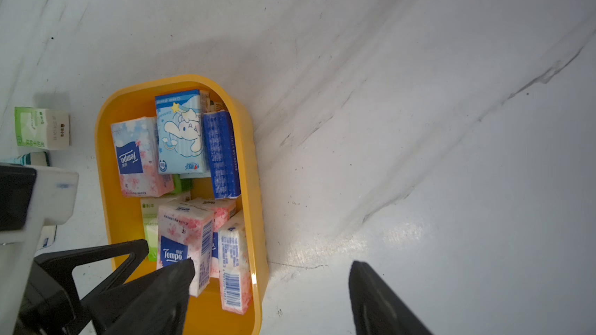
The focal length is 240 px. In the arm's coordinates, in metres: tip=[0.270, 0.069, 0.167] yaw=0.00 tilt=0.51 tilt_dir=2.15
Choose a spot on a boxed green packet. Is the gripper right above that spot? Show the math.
Boxed green packet: at (41, 125)
Going straight down, the gripper lands at: (315, 187)
Gap right in the picture ≈ -0.360 m
Gap up in the picture ≈ 0.059 m
Picture right, in the arm's axes = (cos(yaw), sin(yaw)) = (cos(0.00), sin(0.00)) = (1.000, 0.000)
Picture up, in the arm's axes = (-sin(yaw), cos(yaw)) = (0.000, 1.000)
Move = gap right × picture right + gap up × picture up = -0.360 × (1.000, 0.000) + 0.059 × (0.000, 1.000) = (-0.360, 0.059) m
Goal = tip + move = (0.270, 0.069) + (-0.360, 0.059) = (-0.090, 0.128) m
Distance to move = √((-0.360)² + 0.059²) = 0.365 m
Lined up (within 0.02 m)? 0.365 ≥ 0.02, so no
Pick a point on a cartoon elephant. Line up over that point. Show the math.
Cartoon elephant: at (188, 128)
Going straight down, the gripper lands at: (315, 187)
Gap right in the picture ≈ -0.108 m
Gap up in the picture ≈ 0.056 m
Picture right, in the arm's axes = (cos(yaw), sin(yaw)) = (cos(0.00), sin(0.00)) = (1.000, 0.000)
Picture up, in the arm's axes = (-sin(yaw), cos(yaw)) = (0.000, 1.000)
Move = gap right × picture right + gap up × picture up = -0.108 × (1.000, 0.000) + 0.056 × (0.000, 1.000) = (-0.108, 0.056) m
Goal = tip + move = (0.270, 0.069) + (-0.108, 0.056) = (0.162, 0.125) m
Distance to move = √((-0.108)² + 0.056²) = 0.122 m
Lined up to begin with (within 0.02 m)? 0.122 ≥ 0.02, so no
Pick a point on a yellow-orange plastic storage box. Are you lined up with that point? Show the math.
Yellow-orange plastic storage box: at (216, 329)
Going straight down, the gripper lands at: (315, 187)
Gap right in the picture ≈ -0.093 m
Gap up in the picture ≈ -0.134 m
Picture right, in the arm's axes = (cos(yaw), sin(yaw)) = (cos(0.00), sin(0.00)) = (1.000, 0.000)
Picture up, in the arm's axes = (-sin(yaw), cos(yaw)) = (0.000, 1.000)
Move = gap right × picture right + gap up × picture up = -0.093 × (1.000, 0.000) + (-0.134) × (0.000, 1.000) = (-0.093, -0.134) m
Goal = tip + move = (0.270, 0.069) + (-0.093, -0.134) = (0.177, -0.065) m
Distance to move = √((-0.093)² + (-0.134)²) = 0.163 m
Lined up (within 0.02 m)? 0.163 ≥ 0.02, so no
